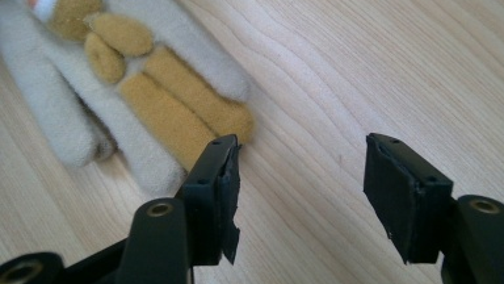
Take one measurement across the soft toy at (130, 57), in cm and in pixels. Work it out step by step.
Actual size ≈ 10.4 cm
Endpoints: (49, 140), (180, 8)
Apparent size = √((180 − 49)² + (140 − 8)²) = 186 px
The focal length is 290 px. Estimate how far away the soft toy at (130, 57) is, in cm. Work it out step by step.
Depth = focal length × actual size / apparent size = 290 × 10.4 / 186 = 16.2 cm
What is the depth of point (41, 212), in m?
0.16
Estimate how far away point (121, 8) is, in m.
0.16
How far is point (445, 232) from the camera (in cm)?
7.1
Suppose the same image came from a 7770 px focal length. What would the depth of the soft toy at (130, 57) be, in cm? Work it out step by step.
Depth = focal length × actual size / apparent size = 7770 × 10.4 / 186 = 434.5 cm
